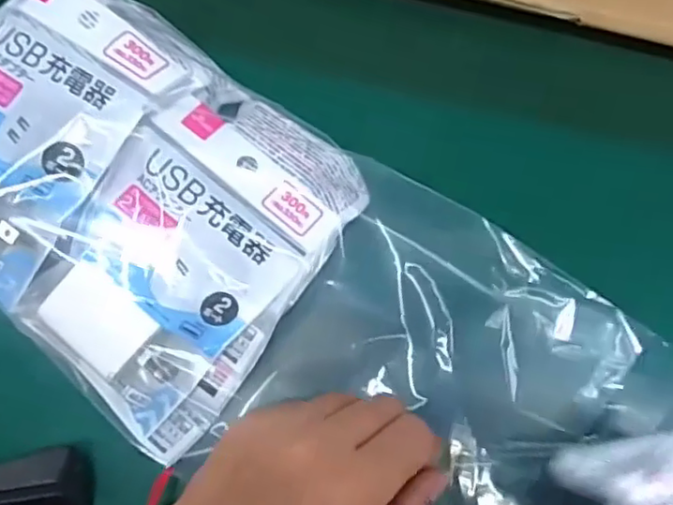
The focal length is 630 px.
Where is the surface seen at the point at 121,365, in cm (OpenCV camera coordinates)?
(-9.3, 4.9, 27.2)

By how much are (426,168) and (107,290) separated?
23.3cm

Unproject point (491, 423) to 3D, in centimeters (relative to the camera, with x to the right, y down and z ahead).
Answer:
(7.4, 8.2, 29.9)

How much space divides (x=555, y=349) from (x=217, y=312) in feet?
0.509

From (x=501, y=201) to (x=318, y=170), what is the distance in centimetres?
17.0

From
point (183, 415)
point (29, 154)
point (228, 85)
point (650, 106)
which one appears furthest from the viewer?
point (650, 106)

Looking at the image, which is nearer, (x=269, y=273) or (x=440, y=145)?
(x=269, y=273)

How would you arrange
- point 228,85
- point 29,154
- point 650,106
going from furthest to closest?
point 650,106 → point 228,85 → point 29,154

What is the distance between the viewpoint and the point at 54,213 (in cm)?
27.1

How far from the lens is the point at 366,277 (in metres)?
0.349

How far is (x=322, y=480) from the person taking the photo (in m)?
0.225

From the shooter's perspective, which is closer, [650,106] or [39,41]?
[39,41]

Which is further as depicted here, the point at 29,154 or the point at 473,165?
the point at 473,165

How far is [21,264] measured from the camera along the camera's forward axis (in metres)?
0.271

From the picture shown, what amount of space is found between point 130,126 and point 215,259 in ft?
0.220

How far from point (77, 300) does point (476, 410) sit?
0.628 feet

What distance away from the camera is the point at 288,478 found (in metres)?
0.228

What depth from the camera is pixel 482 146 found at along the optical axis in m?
0.418

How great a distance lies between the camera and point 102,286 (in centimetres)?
27.3

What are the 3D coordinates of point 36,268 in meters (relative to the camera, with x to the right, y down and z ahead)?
(-0.129, 0.007, 0.271)

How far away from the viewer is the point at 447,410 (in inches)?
11.97

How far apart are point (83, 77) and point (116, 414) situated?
0.149 meters

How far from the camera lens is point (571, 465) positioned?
21.6 cm
